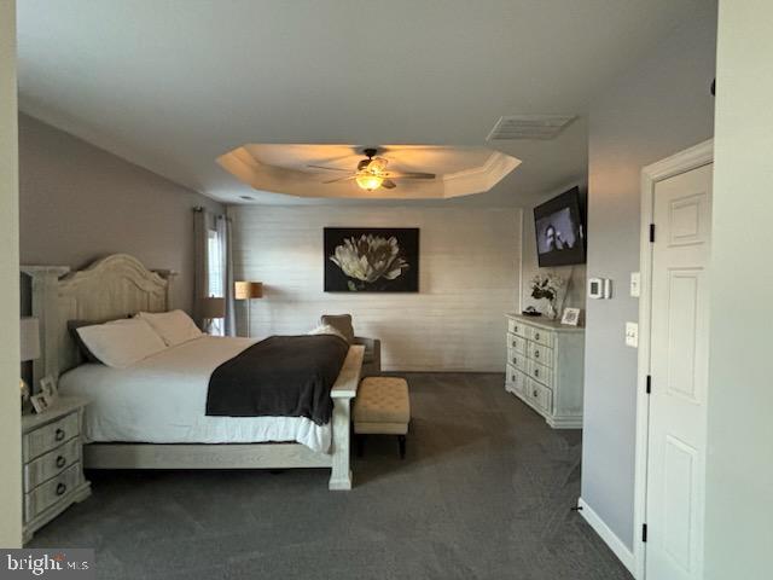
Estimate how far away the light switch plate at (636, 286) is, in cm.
199.9
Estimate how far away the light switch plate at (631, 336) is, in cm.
203.7
